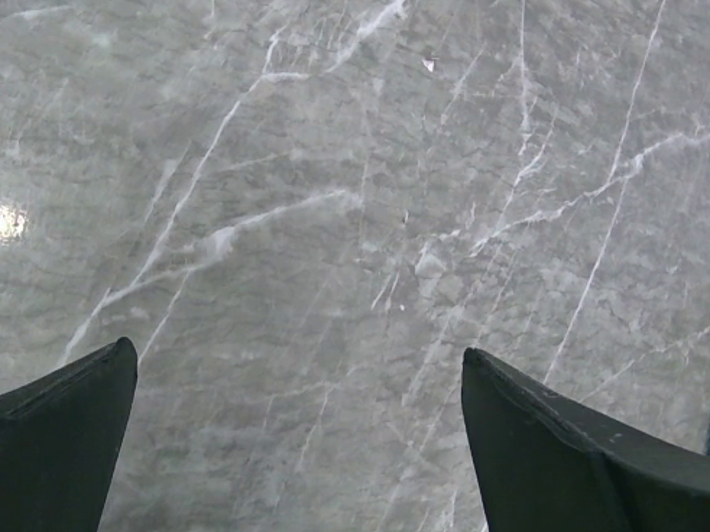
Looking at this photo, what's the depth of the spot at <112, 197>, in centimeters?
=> 26.0 cm
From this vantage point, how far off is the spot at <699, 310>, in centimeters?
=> 54.2 cm
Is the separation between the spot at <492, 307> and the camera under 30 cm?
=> no
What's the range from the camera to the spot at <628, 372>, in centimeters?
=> 47.4 cm
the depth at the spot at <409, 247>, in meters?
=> 0.357 m
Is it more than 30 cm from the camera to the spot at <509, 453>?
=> no
